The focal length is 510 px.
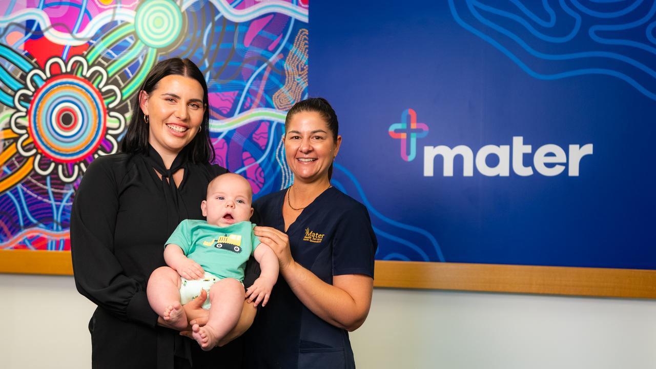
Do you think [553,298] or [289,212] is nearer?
[289,212]

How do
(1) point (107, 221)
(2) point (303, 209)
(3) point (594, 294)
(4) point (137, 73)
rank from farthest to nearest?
(4) point (137, 73)
(3) point (594, 294)
(2) point (303, 209)
(1) point (107, 221)

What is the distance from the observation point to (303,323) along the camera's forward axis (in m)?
1.71

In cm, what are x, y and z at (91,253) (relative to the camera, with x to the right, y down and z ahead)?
(-67, 20, 146)

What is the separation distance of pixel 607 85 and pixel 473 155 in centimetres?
72

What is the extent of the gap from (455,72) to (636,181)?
102 cm

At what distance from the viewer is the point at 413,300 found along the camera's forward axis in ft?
8.91

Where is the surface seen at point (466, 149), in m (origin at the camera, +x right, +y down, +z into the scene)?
(0.71, -0.18, 2.64)

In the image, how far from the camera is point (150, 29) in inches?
117

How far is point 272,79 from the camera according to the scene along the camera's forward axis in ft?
9.35

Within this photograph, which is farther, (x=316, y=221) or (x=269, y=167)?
(x=269, y=167)

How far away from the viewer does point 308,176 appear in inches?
71.1

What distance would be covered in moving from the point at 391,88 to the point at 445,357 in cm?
145

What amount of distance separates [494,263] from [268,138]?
1372mm

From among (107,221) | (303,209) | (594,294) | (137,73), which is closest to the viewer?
(107,221)

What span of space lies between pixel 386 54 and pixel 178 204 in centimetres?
154

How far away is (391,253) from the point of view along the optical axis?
2709 millimetres

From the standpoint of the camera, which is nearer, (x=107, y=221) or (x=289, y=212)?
(x=107, y=221)

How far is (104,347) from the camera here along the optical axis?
1.52 metres

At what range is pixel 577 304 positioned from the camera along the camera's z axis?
2574 mm

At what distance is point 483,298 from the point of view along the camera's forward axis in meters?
2.66

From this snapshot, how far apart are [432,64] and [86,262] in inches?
76.3

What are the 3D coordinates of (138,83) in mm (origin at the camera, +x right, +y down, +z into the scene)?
(-1094, -583, 2959)
